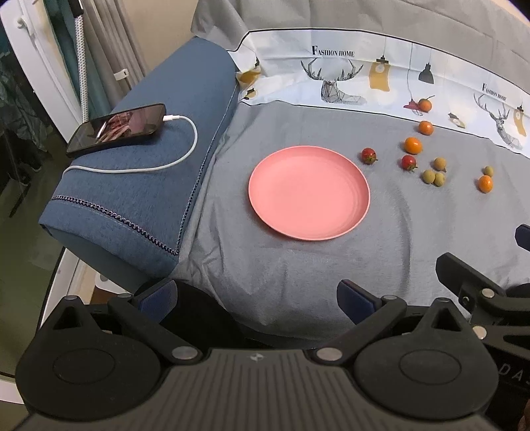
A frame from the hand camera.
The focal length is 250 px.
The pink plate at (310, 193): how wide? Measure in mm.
198
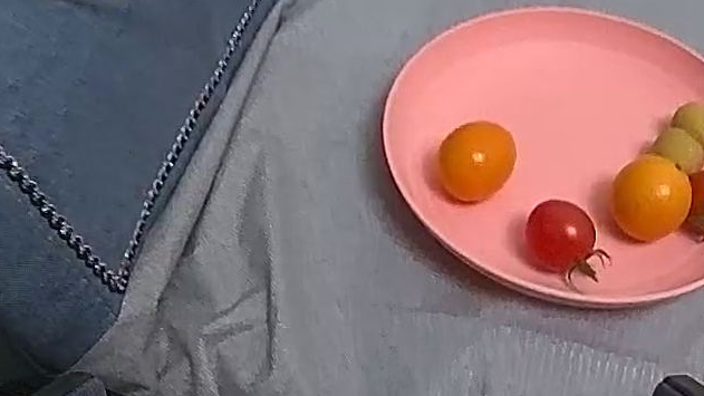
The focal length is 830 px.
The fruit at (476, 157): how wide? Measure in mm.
37
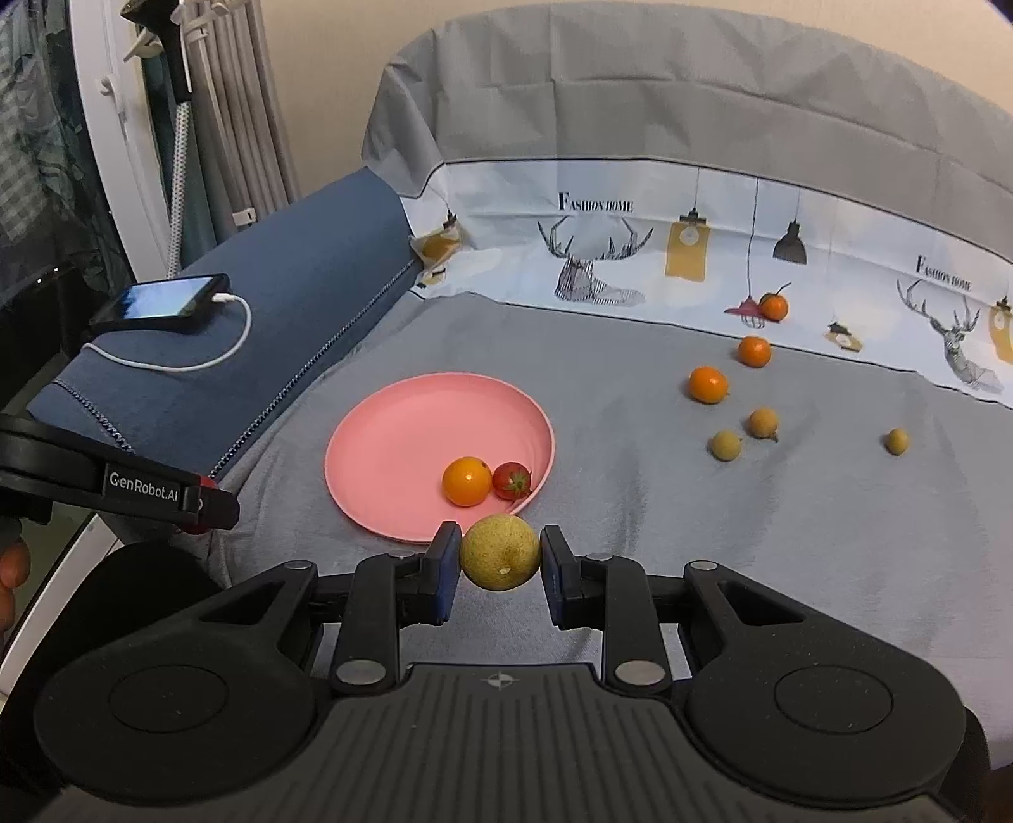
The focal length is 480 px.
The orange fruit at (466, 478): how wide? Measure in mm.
39
